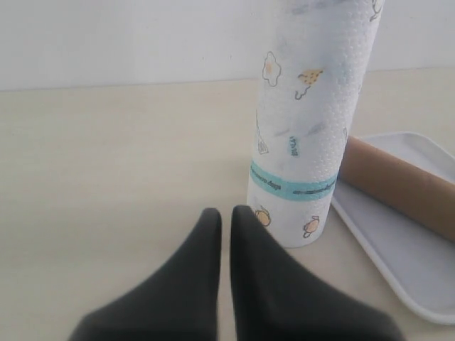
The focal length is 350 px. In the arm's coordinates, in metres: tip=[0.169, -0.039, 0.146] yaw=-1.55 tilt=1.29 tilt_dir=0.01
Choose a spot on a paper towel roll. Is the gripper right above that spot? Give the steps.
Paper towel roll: at (313, 128)
Spot straight below the gripper: below the picture
Error right in the picture: about 0.067 m
Error up in the picture: about 0.150 m
Picture right, in the arm's axes = (cos(yaw), sin(yaw)) = (cos(-1.55), sin(-1.55)) = (0.021, -1.000)
Picture up, in the arm's axes = (-sin(yaw), cos(yaw)) = (1.000, 0.021)
Move = error right * picture right + error up * picture up = 0.067 * (0.021, -1.000) + 0.150 * (1.000, 0.021) = (0.151, -0.064) m
Goal = tip + move = (0.169, -0.039) + (0.151, -0.064) = (0.320, -0.103) m
Length of the move = sqrt(0.151^2 + (-0.064)^2) = 0.164 m
Lined up (within 0.02 m)? 0.164 >= 0.02, so no
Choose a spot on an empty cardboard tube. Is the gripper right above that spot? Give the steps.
Empty cardboard tube: at (399, 185)
Spot straight below the gripper: below the picture
Error right in the picture: about 0.180 m
Error up in the picture: about 0.191 m
Picture right, in the arm's axes = (cos(yaw), sin(yaw)) = (cos(-1.55), sin(-1.55)) = (0.021, -1.000)
Picture up, in the arm's axes = (-sin(yaw), cos(yaw)) = (1.000, 0.021)
Move = error right * picture right + error up * picture up = 0.180 * (0.021, -1.000) + 0.191 * (1.000, 0.021) = (0.195, -0.176) m
Goal = tip + move = (0.169, -0.039) + (0.195, -0.176) = (0.364, -0.215) m
Length of the move = sqrt(0.195^2 + (-0.176)^2) = 0.263 m
Lined up (within 0.02 m)? 0.263 >= 0.02, so no
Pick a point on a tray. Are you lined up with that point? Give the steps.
Tray: at (399, 263)
Spot straight below the gripper: below the picture
Error right in the picture: about 0.164 m
Error up in the picture: about 0.123 m
Picture right, in the arm's axes = (cos(yaw), sin(yaw)) = (cos(-1.55), sin(-1.55)) = (0.021, -1.000)
Picture up, in the arm's axes = (-sin(yaw), cos(yaw)) = (1.000, 0.021)
Move = error right * picture right + error up * picture up = 0.164 * (0.021, -1.000) + 0.123 * (1.000, 0.021) = (0.126, -0.161) m
Goal = tip + move = (0.169, -0.039) + (0.126, -0.161) = (0.295, -0.200) m
Length of the move = sqrt(0.126^2 + (-0.161)^2) = 0.204 m
Lined up (within 0.02 m)? 0.204 >= 0.02, so no
